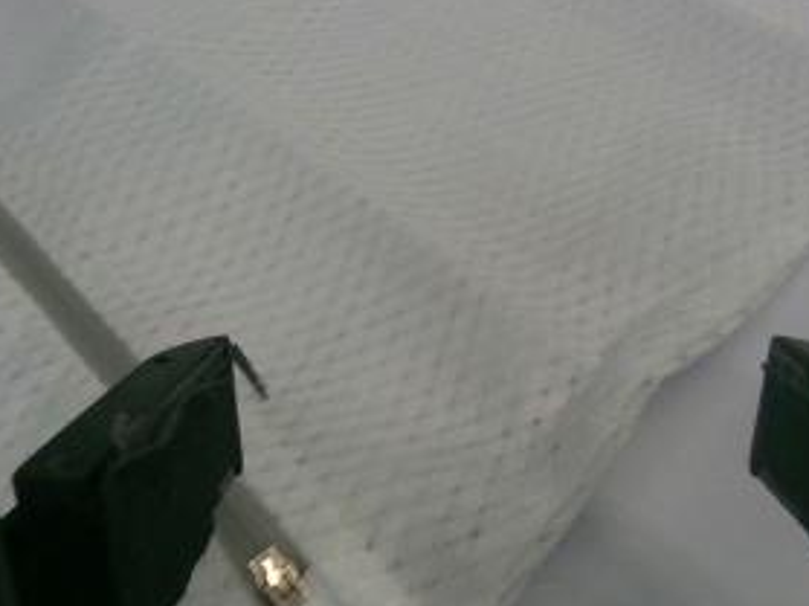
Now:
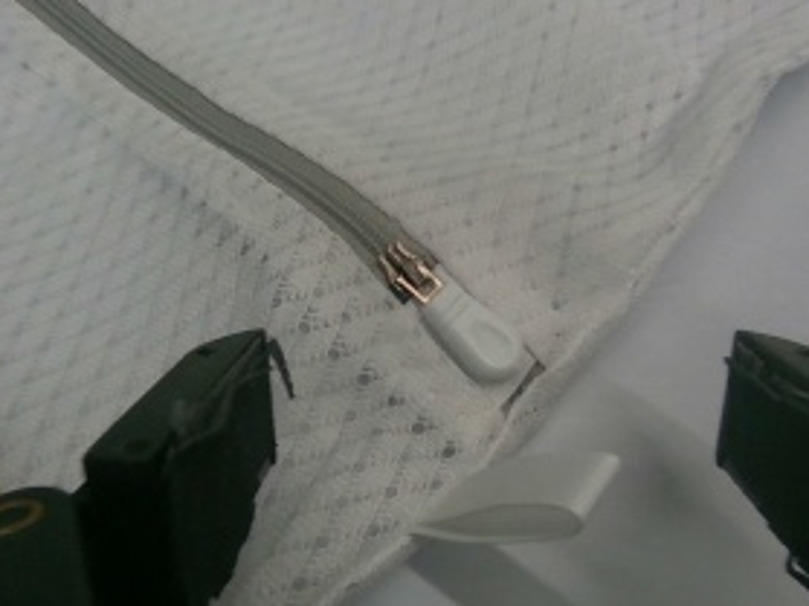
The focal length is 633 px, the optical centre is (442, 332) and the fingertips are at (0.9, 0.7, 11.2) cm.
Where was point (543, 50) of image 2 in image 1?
[451, 327]
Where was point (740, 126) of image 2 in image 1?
[619, 432]
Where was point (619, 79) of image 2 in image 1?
[520, 358]
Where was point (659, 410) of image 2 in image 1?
out of view
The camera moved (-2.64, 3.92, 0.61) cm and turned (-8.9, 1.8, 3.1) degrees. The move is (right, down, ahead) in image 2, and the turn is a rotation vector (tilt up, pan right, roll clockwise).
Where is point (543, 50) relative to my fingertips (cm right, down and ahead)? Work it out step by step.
In image 1: (451, 327)
Lens distortion: small
Without the rotation = (451, 327) rotated by (8.9, -1.8, -3.1) degrees = (428, 228)
Shift in y = 228 - 50 = 178 px
Pixels from centre = 228 - 332 = -104 px
Depth = (focal length * move down - pixels from centre * move ahead) / shift = (633 * 3.92 - (-104) * 0.61) / 178 = (2481.36 - (-63.44)) / 178 = 2544.8 / 178 = 14.3 cm
Right of the camera = (x - centre x) * depth / focal length = (543 - 442) * 14.3 / 633 = 2.3 cm
Down from the camera = (y - centre y) * depth / focal length = (50 - 332) * 14.3 / 633 = -6.4 cm
From the fingertips = (right, down, depth) - fingertips = (2.3, -6.4, 14.3) - (0.9, 0.7, 11.2) = (1.4, -7.1, 3.1) cm
If I closed now, would that point be between the fingertips? no
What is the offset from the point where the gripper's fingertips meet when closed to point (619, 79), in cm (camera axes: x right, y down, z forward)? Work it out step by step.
In image 1: (520, 358)
Lens distortion: small
Without the rotation = (520, 358) rotated by (8.9, -1.8, -3.1) degrees = (499, 256)
Shift in y = 256 - 79 = 177 px
Pixels from centre = 256 - 332 = -76 px
Depth = (focal length * move down - pixels from centre * move ahead) / shift = (633 * 3.92 - (-76) * 0.61) / 177 = (2481.36 - (-46.36)) / 177 = 2527.72 / 177 = 14.3 cm
Right of the camera = (x - centre x) * depth / focal length = (619 - 442) * 14.3 / 633 = 4.0 cm
Down from the camera = (y - centre y) * depth / focal length = (79 - 332) * 14.3 / 633 = -5.7 cm
From the fingertips = (right, down, depth) - fingertips = (4.0, -5.7, 14.3) - (0.9, 0.7, 11.2) = (3.1, -6.4, 3.1) cm
If I closed now, would that point be between the fingertips? no
